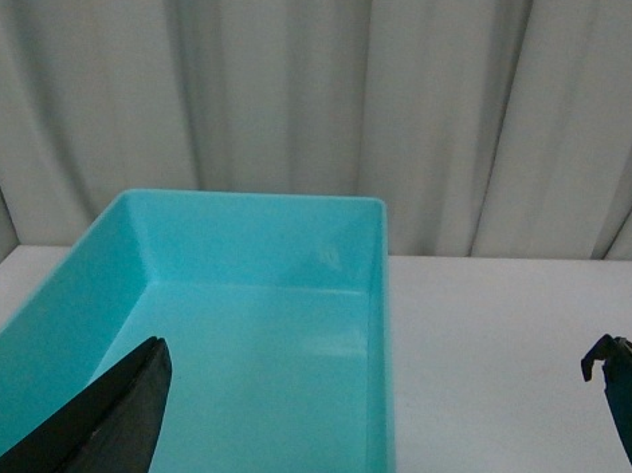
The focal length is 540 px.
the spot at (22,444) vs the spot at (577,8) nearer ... spot at (22,444)
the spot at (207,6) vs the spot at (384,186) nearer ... spot at (207,6)
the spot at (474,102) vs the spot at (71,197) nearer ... spot at (474,102)
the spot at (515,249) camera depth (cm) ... 57
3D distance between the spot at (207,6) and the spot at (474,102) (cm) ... 25
